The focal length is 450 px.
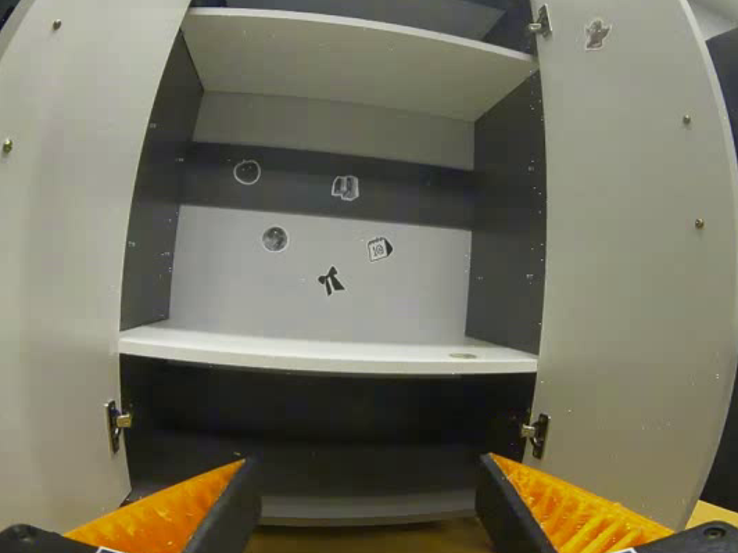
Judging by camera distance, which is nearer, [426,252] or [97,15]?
[97,15]

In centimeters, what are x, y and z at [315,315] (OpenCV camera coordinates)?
(-8.3, 6.9, 68.5)

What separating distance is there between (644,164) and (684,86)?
0.290 ft

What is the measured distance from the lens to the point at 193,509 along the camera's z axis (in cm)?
10.6

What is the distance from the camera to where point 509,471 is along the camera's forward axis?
0.132m

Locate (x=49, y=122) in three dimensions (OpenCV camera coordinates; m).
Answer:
(-0.204, -0.110, 0.213)

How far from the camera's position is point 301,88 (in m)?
0.637

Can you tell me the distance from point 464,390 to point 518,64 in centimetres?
55.2

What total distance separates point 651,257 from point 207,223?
59.8 cm

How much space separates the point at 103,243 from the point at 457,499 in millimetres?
510

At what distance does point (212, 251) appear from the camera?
659 millimetres

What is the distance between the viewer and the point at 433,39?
0.479 m

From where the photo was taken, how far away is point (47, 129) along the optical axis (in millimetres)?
213

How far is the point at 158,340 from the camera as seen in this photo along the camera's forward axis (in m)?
0.423

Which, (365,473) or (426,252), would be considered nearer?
(365,473)

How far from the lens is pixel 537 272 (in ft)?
1.640

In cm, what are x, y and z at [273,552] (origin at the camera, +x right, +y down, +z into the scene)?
(-12.8, 42.1, 47.9)

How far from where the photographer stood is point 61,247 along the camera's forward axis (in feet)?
0.854

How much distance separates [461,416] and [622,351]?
0.381 metres

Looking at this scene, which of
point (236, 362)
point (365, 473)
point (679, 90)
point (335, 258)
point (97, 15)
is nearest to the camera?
point (97, 15)

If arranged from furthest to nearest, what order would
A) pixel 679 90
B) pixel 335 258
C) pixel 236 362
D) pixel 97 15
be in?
pixel 335 258, pixel 236 362, pixel 679 90, pixel 97 15

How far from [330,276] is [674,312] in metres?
0.500

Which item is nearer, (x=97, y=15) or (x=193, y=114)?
(x=97, y=15)
